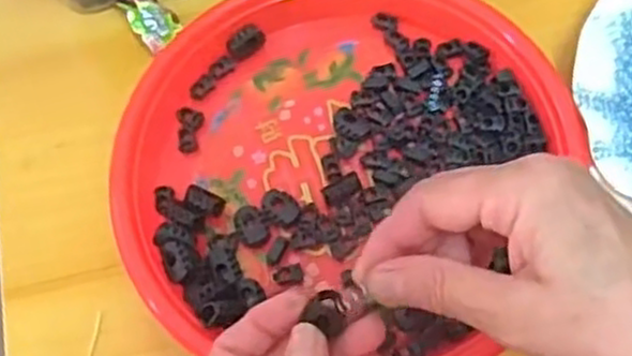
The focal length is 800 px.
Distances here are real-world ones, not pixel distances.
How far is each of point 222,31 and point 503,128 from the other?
0.562 feet

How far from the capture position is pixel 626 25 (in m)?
0.440

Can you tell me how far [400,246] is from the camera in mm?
298

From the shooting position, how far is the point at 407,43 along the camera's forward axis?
1.517ft

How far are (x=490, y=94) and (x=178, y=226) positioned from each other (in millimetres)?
183

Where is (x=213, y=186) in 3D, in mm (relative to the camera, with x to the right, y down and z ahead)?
(-56, 5, 437)

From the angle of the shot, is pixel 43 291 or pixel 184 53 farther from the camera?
pixel 184 53

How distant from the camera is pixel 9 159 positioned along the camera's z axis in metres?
0.460

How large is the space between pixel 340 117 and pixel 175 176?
3.81 inches

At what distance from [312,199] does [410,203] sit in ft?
0.455

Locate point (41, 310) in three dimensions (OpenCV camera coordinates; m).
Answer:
(-0.141, 0.068, 0.411)

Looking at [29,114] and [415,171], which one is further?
[29,114]

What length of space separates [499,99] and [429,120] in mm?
40

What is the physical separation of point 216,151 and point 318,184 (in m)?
0.063

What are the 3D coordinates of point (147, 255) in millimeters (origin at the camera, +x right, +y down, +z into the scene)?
(-85, 39, 404)

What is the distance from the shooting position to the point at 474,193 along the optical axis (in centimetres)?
27.6

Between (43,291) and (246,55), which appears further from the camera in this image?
(246,55)

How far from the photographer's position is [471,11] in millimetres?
454

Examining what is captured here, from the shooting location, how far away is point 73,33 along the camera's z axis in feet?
1.687

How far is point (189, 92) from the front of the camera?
459 millimetres

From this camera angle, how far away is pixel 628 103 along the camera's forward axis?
1.369 feet
